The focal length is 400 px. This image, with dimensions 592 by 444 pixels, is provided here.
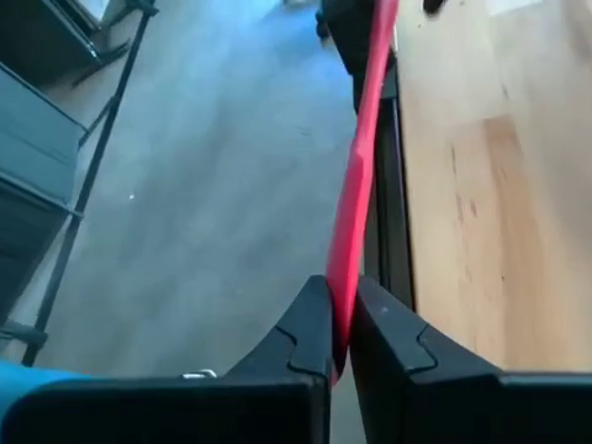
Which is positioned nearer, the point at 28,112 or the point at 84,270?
the point at 84,270

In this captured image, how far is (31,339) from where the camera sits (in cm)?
152.6

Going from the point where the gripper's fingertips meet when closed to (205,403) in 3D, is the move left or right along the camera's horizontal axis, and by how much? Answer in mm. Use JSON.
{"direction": "left", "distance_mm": 21}

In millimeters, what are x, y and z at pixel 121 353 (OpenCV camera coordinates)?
(-583, 439, 1342)

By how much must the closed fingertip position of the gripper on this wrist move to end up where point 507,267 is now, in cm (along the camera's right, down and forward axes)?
(7.2, -0.1, 4.9)

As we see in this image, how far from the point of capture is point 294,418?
0.036 metres

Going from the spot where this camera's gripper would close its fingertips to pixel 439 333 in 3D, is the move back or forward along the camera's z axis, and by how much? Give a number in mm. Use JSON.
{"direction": "back", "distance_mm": 38}

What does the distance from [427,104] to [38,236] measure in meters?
1.891

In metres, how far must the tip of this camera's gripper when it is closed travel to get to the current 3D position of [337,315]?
0.020

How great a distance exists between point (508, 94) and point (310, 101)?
1.351 meters

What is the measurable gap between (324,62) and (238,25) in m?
0.668

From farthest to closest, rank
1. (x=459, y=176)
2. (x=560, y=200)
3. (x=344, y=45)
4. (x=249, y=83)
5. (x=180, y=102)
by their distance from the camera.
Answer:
(x=180, y=102) > (x=249, y=83) > (x=344, y=45) > (x=459, y=176) > (x=560, y=200)

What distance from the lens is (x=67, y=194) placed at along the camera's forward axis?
1.834m

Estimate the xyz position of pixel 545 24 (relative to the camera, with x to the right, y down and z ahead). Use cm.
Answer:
(12.7, -10.1, 20.0)

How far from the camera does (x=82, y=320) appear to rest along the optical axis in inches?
59.15

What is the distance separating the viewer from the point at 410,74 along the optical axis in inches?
8.78

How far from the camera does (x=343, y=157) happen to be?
1.302 metres

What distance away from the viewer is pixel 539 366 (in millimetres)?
139

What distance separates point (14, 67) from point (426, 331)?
10.030 feet

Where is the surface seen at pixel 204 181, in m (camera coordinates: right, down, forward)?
(-0.351, -0.154, 1.543)

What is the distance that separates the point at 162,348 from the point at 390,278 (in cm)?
125.3

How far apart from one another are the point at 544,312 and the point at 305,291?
105 millimetres

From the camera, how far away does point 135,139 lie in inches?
74.69

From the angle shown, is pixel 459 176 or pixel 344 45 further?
pixel 344 45

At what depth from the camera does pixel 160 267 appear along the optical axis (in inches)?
56.72

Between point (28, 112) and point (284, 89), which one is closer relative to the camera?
point (284, 89)

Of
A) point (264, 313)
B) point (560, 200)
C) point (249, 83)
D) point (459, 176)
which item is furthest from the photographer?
point (249, 83)
